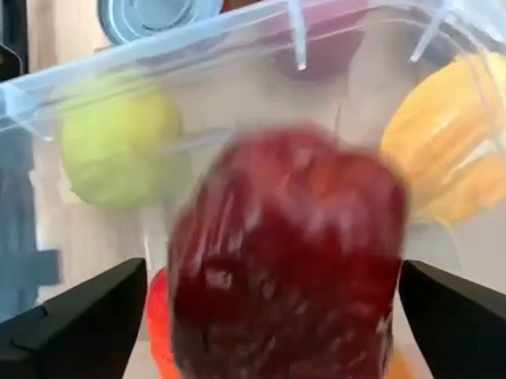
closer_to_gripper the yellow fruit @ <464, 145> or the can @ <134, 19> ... the yellow fruit
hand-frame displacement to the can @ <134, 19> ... left: 3.1 inches, up: 3.4 inches and forward: 6.9 inches
